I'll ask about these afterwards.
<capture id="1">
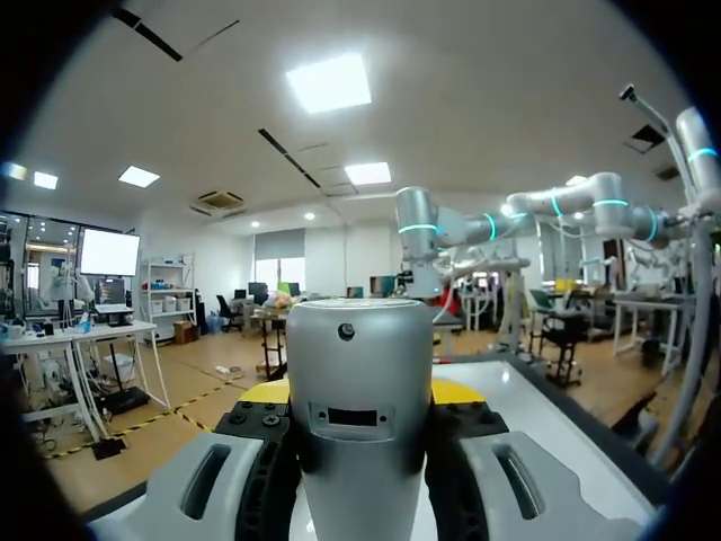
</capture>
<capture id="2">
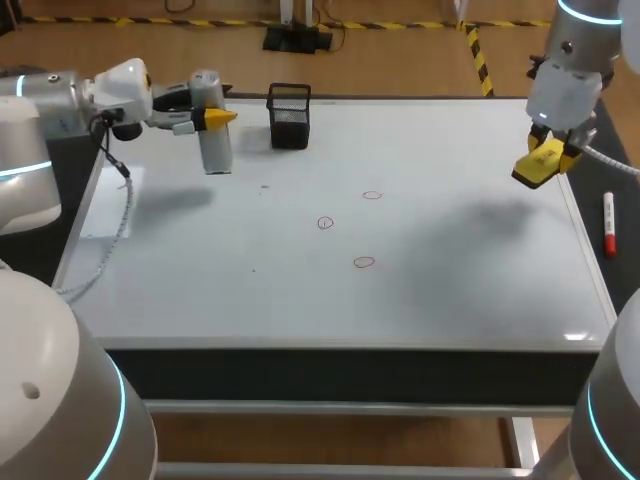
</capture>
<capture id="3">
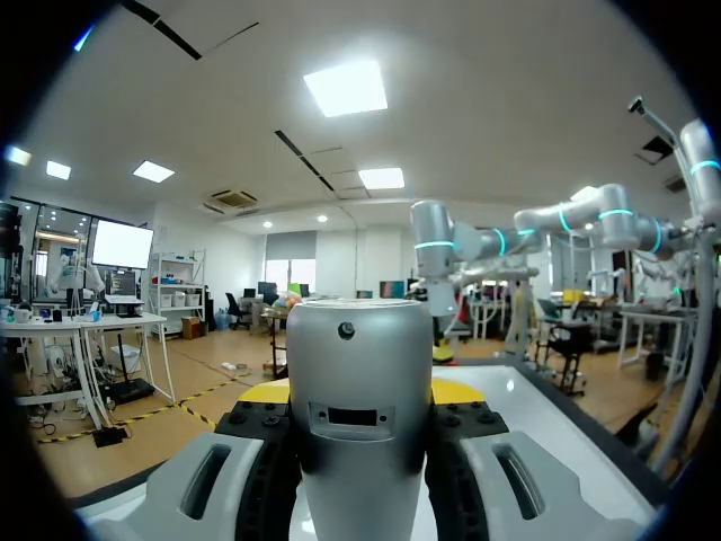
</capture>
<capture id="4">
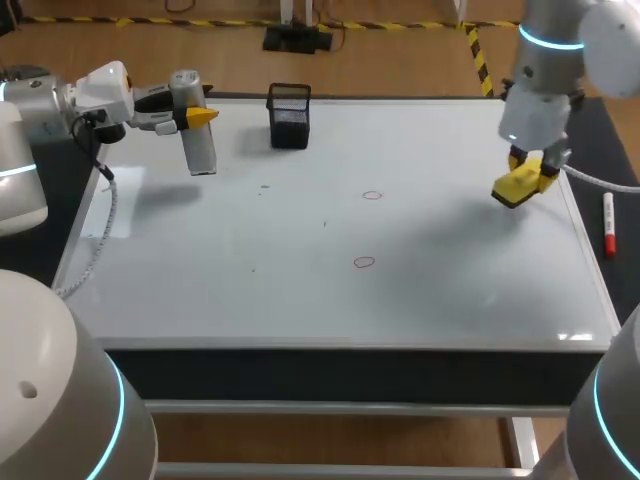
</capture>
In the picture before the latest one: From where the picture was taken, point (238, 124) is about 1.80 m away.
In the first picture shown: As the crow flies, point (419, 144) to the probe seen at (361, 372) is 2.97 m.
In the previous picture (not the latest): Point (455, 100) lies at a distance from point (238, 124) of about 2.11 m.
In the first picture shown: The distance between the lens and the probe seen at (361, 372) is 0.07 m.
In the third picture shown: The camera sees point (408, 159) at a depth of 2.73 m.
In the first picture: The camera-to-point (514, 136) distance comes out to 2.00 m.
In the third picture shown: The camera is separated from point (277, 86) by 1.40 m.
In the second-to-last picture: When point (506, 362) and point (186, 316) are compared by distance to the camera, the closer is point (506, 362).
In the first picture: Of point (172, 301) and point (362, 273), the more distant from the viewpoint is point (362, 273).
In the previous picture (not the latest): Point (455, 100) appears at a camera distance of 1.58 m.
